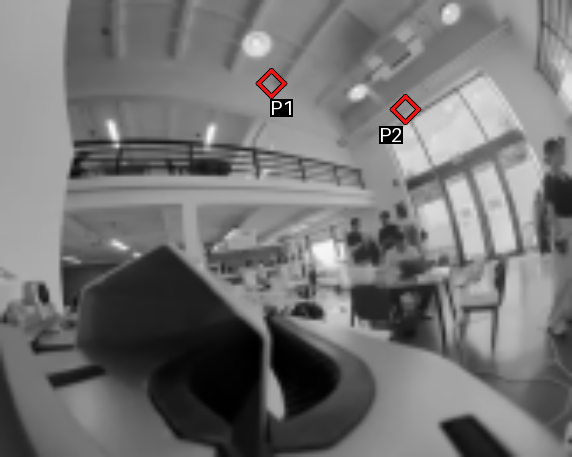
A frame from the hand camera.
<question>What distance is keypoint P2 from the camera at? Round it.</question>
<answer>4.2 m</answer>
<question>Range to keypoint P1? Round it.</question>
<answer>4.5 m</answer>
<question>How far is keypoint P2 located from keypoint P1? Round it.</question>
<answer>4.0 m</answer>
